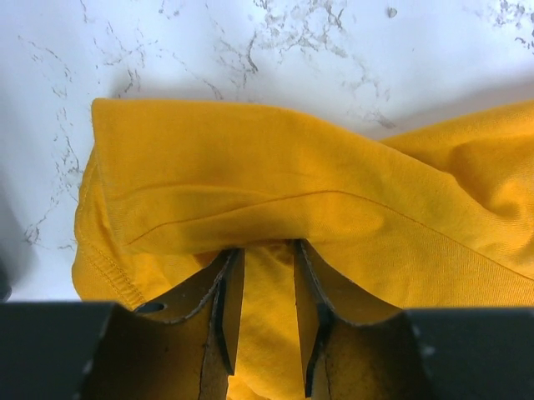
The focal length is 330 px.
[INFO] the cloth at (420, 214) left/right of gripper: right
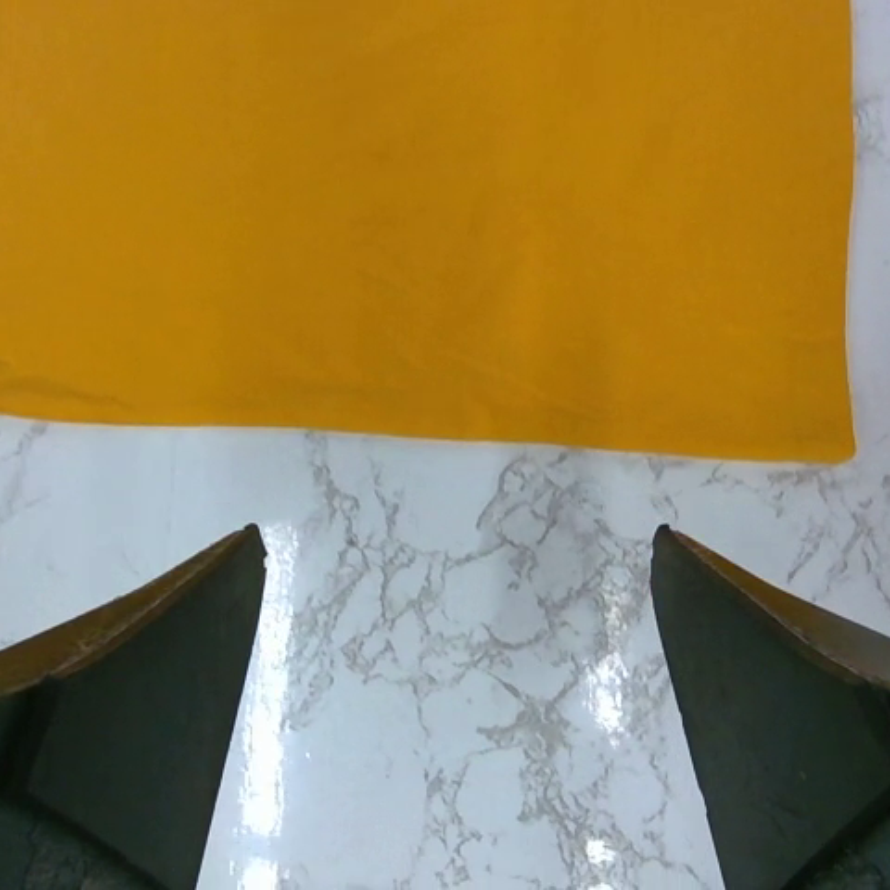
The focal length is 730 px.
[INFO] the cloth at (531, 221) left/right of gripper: right
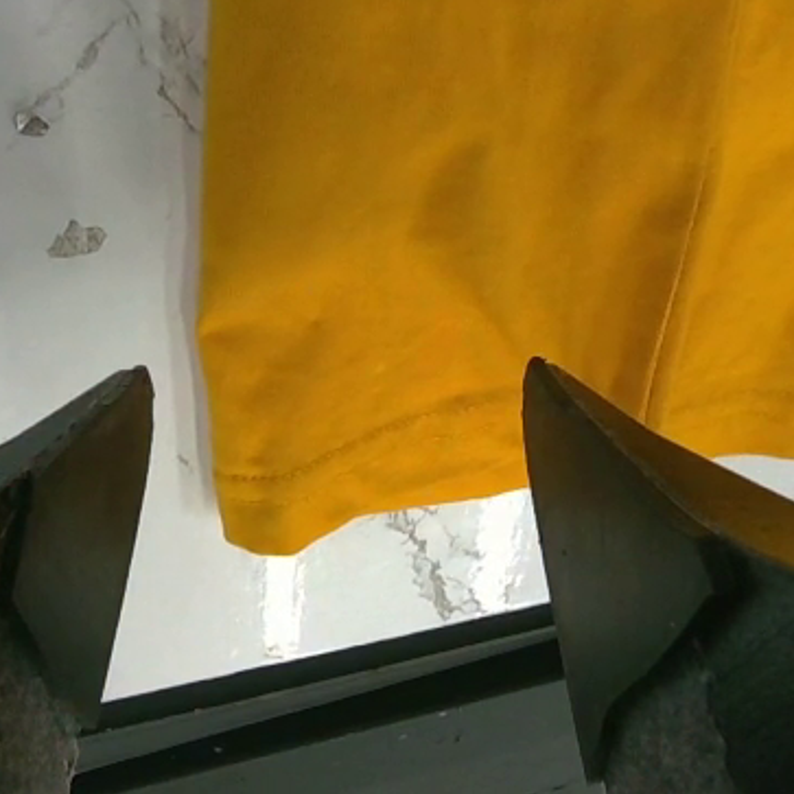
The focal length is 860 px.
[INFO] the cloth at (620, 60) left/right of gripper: right
